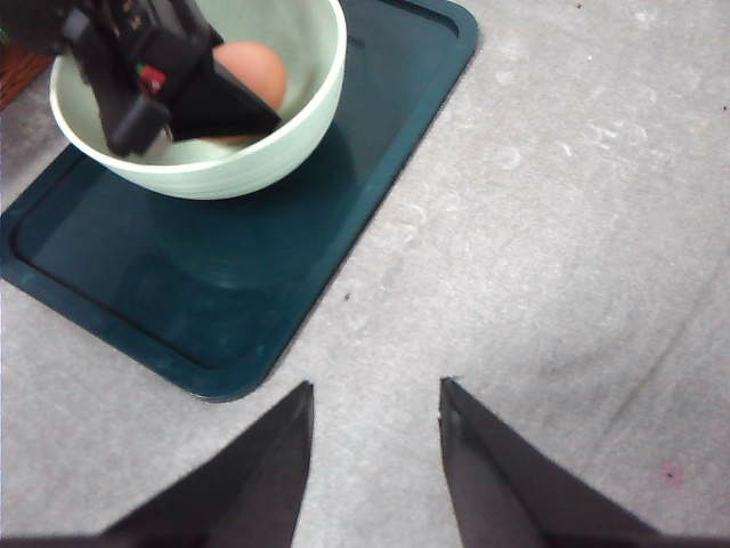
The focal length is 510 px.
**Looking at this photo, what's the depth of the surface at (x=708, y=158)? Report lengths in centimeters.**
roughly 27.9 cm

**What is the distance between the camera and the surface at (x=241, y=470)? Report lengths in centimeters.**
roughly 8.3 cm

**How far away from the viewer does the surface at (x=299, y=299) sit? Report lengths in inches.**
roughly 9.6 in

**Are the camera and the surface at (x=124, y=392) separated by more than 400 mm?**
no

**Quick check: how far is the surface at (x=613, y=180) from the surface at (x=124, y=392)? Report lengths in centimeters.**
roughly 26.2 cm

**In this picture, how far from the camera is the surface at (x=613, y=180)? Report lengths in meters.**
roughly 0.274 m

